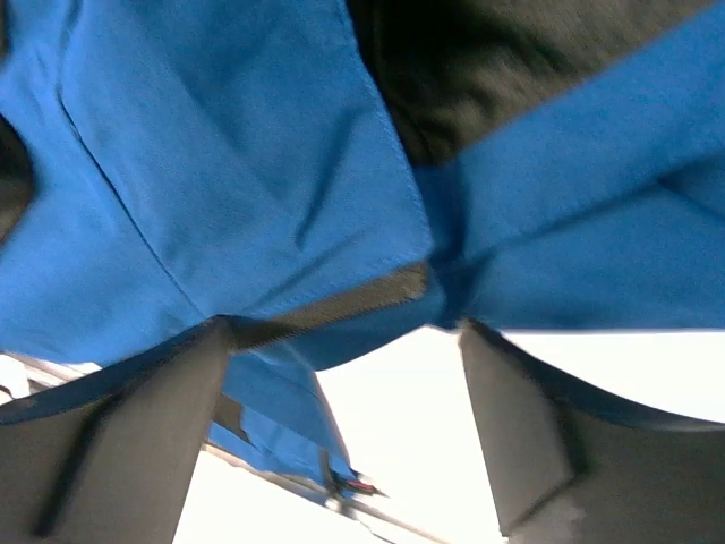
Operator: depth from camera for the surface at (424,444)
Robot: 0.253 m
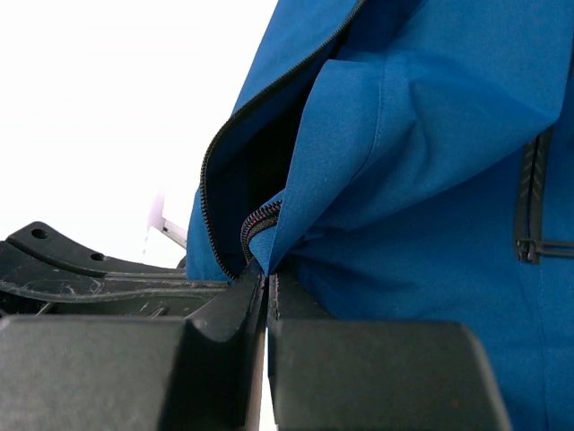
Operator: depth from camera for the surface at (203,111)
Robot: 0.656 m
